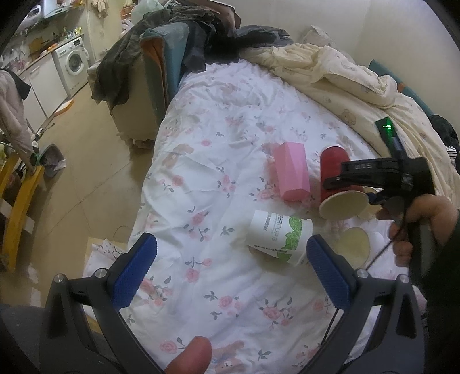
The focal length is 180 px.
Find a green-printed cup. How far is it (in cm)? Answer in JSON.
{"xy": [281, 236], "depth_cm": 21.0}
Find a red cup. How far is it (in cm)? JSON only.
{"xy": [344, 203], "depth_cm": 22.7}
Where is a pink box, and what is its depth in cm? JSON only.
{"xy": [289, 156], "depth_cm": 29.5}
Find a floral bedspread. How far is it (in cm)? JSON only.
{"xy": [264, 312], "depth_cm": 19.6}
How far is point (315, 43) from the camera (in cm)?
99.2
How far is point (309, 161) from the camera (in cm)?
37.0
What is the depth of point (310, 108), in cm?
50.2
